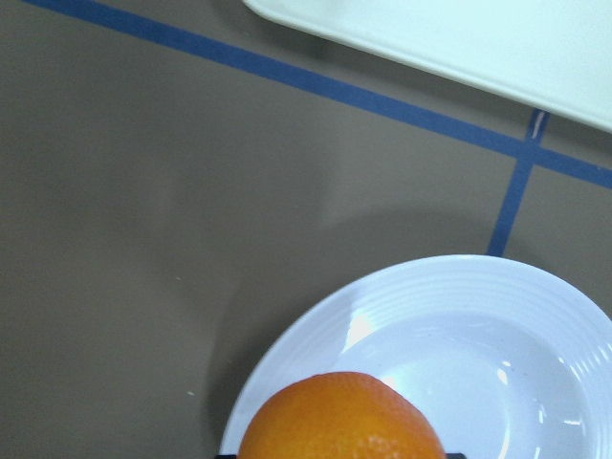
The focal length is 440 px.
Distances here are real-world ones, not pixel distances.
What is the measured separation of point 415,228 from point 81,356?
18.3cm

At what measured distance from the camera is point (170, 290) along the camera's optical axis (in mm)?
225

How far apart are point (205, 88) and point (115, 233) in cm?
8.4

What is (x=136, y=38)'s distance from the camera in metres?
0.212

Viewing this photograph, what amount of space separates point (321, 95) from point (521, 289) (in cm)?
13.7

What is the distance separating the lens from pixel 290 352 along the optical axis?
0.651ft

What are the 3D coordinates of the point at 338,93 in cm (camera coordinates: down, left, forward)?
(-7.1, -1.7, 22.7)

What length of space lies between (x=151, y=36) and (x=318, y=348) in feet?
0.549

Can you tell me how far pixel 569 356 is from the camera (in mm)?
224

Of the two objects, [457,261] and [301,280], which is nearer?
[457,261]

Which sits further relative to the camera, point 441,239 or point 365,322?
point 441,239

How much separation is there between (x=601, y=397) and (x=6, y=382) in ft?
0.984

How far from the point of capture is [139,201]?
0.719 feet

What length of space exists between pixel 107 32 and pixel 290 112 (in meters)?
0.094

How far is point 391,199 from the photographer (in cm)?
23.5

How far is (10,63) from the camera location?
20.7cm

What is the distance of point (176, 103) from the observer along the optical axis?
217 millimetres

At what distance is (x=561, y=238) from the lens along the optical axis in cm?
25.0

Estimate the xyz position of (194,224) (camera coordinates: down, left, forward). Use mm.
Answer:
(-4, 56, 223)

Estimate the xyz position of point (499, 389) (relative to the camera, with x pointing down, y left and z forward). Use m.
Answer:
(0.084, -0.103, 0.238)

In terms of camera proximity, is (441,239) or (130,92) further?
(441,239)
